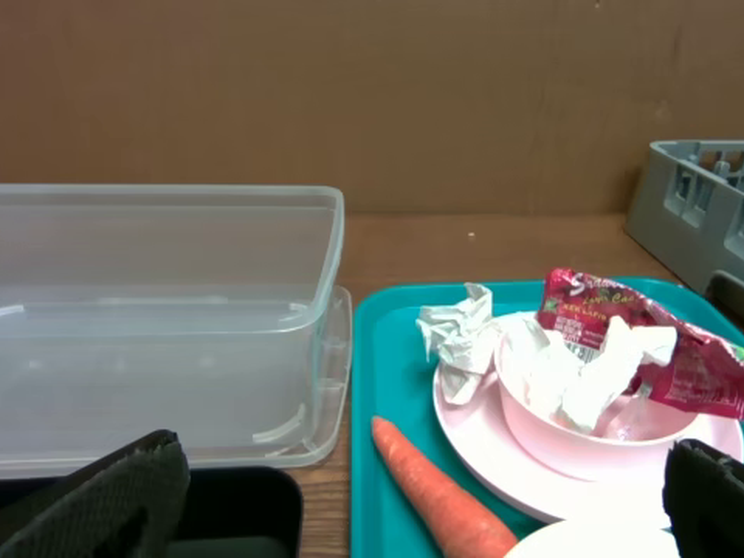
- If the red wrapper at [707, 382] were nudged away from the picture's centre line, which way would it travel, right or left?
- right
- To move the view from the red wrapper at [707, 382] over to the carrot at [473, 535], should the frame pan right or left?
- left
